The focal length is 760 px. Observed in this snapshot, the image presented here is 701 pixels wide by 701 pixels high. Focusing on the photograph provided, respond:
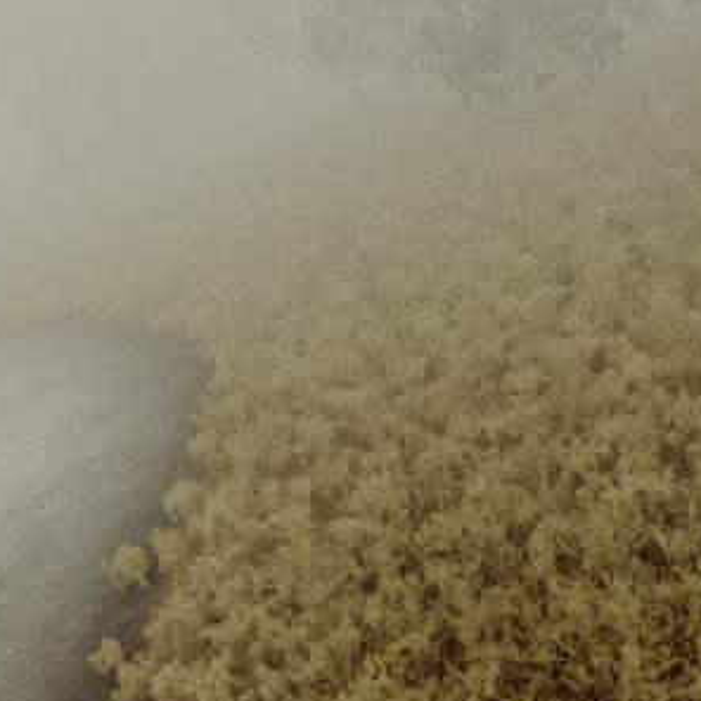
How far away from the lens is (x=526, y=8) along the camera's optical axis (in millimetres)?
24638

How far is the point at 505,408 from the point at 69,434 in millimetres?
8153

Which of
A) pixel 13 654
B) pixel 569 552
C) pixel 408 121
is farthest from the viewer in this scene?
pixel 408 121

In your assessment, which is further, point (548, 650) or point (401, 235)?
point (401, 235)

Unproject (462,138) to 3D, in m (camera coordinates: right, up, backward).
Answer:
(3.66, 6.71, -24.84)

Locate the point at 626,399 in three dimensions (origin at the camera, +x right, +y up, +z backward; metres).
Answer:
(2.97, -0.54, -7.98)

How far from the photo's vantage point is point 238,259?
60.8 feet

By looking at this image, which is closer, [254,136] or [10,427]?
[10,427]

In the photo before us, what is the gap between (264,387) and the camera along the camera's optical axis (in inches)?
463

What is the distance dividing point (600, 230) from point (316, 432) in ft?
23.3

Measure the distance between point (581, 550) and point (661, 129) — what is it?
14576mm

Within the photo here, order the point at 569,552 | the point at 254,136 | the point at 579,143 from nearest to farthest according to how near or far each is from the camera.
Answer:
the point at 569,552, the point at 579,143, the point at 254,136

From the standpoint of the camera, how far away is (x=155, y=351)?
52.4ft

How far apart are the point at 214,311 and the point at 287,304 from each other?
64.2 inches

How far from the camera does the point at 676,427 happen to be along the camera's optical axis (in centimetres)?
762

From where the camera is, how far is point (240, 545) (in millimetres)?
8030

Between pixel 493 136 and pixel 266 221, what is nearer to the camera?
pixel 266 221

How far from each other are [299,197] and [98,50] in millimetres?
30321

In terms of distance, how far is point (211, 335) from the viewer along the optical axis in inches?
598

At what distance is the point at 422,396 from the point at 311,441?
62.5 inches

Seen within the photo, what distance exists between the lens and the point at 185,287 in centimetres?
1869

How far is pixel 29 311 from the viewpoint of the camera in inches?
849

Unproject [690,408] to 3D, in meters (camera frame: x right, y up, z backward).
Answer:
(3.41, -0.59, -7.41)
